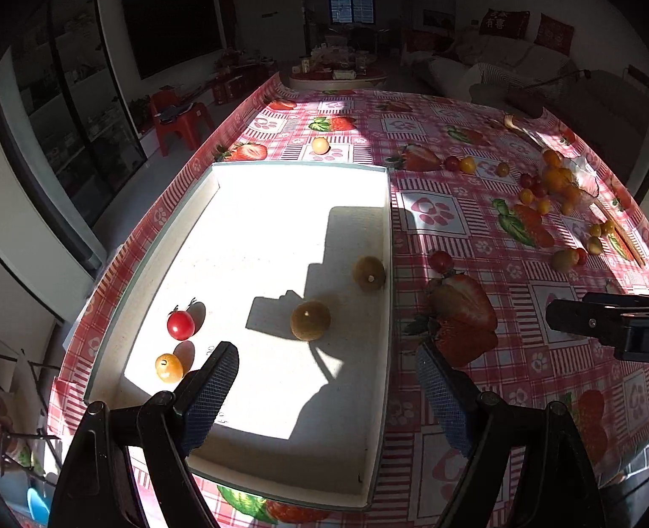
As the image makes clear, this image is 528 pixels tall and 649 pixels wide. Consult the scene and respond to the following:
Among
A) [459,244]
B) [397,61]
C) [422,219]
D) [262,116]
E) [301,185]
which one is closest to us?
[459,244]

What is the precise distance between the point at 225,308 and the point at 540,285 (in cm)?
29.5

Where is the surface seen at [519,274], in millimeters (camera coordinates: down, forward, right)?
(8, 205, 191)

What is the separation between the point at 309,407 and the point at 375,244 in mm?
148

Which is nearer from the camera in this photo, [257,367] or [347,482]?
[347,482]

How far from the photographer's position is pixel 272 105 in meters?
0.486

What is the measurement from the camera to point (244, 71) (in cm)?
260.5

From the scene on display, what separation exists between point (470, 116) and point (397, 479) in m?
0.664

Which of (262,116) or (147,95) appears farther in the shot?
(147,95)

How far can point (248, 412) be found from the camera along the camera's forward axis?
0.147 m

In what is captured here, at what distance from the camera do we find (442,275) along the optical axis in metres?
0.211

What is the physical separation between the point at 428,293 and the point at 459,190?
166 millimetres

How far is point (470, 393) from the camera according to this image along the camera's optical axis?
69 millimetres

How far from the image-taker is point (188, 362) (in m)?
0.168

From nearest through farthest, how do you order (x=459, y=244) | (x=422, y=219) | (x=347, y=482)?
(x=347, y=482), (x=459, y=244), (x=422, y=219)

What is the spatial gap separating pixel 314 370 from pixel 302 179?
20.4 cm

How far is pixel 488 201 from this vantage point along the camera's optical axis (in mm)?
272

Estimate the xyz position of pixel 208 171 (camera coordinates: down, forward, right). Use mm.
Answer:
(-111, 276, -137)

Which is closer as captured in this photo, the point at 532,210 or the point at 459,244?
the point at 459,244

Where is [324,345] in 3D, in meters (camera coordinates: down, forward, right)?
(0.056, 0.176, 0.000)

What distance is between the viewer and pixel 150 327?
187mm

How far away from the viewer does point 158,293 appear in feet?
0.685

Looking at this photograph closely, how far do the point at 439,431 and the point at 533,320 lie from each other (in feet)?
0.430
